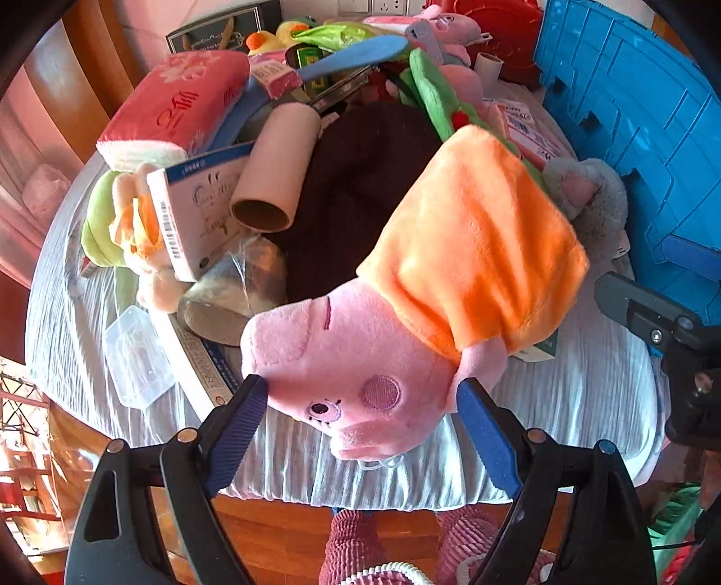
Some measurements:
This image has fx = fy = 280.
The distance from the red tissue pack at (176, 104) to the cardboard tube at (275, 166) is ten centimetres.
The distance from the striped tablecloth at (586, 396) to the orange dress at (473, 243) is twenty-two centimetres.
The distance from the pink pig plush at (360, 386) to point (538, 287) is nine centimetres.
The distance from point (518, 219) to point (355, 74) is twenty-three centimetres.
The distance from point (276, 156) to point (351, 142) is six centimetres.
The distance from point (232, 123) to point (136, 350) is twenty-two centimetres.
Checking the striped tablecloth at (586, 396) against the red tissue pack at (176, 104), the one with less depth is the red tissue pack.
